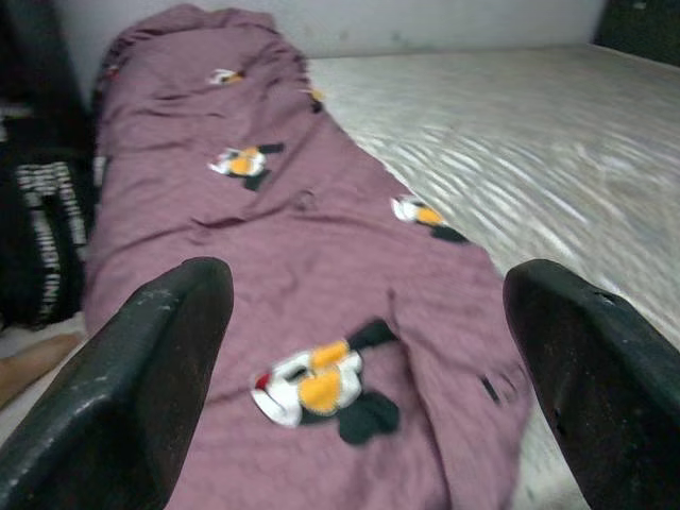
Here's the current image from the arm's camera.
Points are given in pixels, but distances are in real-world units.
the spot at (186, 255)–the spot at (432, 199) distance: 0.378 metres
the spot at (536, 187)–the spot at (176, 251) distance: 0.571 metres
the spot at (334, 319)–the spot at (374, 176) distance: 0.308 metres
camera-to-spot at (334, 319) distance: 0.440 metres
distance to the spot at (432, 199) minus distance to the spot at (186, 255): 0.163 metres
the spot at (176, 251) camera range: 0.525 metres
